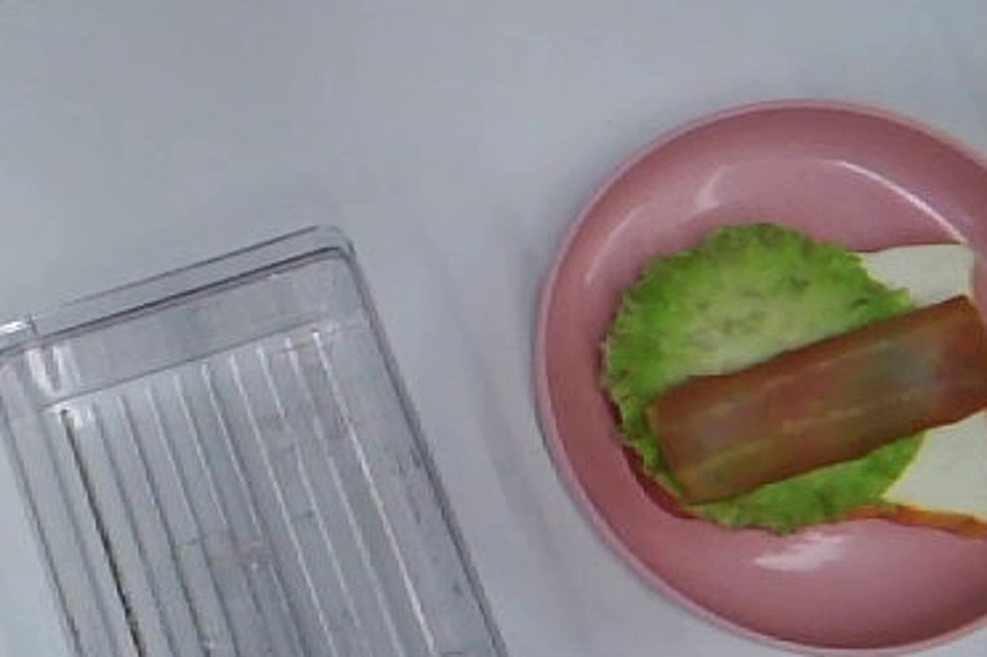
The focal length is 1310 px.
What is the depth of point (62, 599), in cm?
47.3
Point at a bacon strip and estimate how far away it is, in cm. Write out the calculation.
Pixel: (818, 405)
Edge pixels: (810, 347), (845, 458)
Size in the image = sqrt((845 - 810)^2 + (458 - 347)^2) = 116 px
Actual size: about 4.2 cm
Depth = focal length * actual size / size in the image = 1310 * 4.2 / 116 = 47.4 cm
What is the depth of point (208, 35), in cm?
52.0
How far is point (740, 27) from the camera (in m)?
0.531
